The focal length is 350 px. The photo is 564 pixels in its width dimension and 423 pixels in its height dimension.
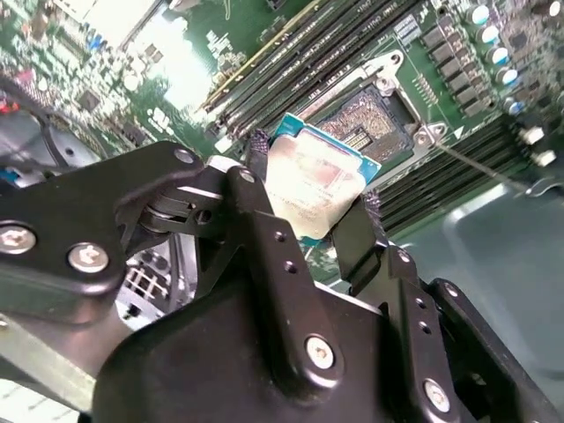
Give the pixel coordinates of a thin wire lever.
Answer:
(480, 166)

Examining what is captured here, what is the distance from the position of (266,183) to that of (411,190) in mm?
141

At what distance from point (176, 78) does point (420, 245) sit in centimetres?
20.3

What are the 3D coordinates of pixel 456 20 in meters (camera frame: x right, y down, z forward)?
(0.096, -0.103, 0.189)

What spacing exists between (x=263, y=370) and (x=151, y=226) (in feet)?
0.183

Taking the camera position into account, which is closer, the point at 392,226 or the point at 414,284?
the point at 414,284

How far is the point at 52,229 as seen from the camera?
0.202 feet

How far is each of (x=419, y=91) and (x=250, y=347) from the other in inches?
7.75

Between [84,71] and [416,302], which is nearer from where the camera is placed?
[416,302]

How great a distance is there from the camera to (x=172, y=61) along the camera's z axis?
20.6 centimetres

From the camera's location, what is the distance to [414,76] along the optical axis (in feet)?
0.675

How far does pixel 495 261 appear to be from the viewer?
21.1 cm

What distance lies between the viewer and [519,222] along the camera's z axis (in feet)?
0.716

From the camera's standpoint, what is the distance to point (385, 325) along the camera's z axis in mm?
89

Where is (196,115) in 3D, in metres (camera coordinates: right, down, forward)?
(-0.054, -0.061, 0.224)

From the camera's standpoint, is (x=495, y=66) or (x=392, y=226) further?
(x=392, y=226)

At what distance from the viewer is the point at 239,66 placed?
0.677 feet

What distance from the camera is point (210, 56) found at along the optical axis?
20.4 centimetres

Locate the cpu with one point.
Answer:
(318,177)
